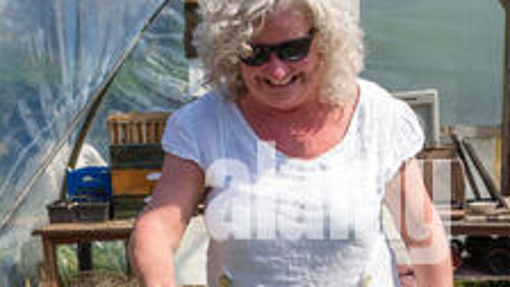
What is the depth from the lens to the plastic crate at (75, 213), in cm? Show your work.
Opposite edges: (47, 212), (110, 212)
True span parallel to the image plane ~ 39.1 cm
Span in the image = 110 - 47 = 63 px
Focal length ~ 820 px
Distance = focal length * true span / span in the image = 820 * 39.1 / 63 = 508.9 cm
